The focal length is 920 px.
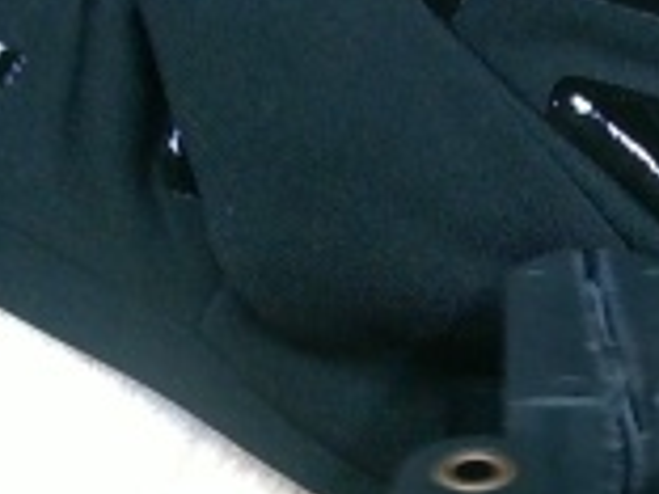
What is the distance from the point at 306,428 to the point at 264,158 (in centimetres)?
3.1

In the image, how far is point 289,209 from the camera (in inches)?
4.16

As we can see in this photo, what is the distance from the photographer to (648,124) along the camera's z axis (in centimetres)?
11.1

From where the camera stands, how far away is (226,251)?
0.346 feet

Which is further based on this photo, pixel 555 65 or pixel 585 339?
pixel 555 65

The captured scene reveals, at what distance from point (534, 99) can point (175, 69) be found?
0.042m

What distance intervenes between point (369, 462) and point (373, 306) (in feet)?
0.056

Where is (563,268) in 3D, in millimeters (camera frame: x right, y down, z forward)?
(26, 2, 101)

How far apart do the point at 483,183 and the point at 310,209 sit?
0.065 feet

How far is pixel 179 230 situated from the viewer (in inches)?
4.28

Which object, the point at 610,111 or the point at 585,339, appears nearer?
the point at 585,339

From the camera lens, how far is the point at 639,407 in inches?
3.01

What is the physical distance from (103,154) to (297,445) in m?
0.040

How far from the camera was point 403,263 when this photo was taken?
0.102m

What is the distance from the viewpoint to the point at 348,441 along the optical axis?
9.9cm

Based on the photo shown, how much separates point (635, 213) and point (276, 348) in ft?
0.147

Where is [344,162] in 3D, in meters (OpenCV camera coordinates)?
(0.002, -0.009, 0.108)

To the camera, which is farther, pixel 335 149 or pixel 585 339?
pixel 335 149

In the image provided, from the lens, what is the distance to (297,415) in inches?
3.96

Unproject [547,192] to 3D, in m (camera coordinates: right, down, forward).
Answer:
(0.025, -0.007, 0.106)

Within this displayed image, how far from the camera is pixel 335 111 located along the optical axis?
0.361ft
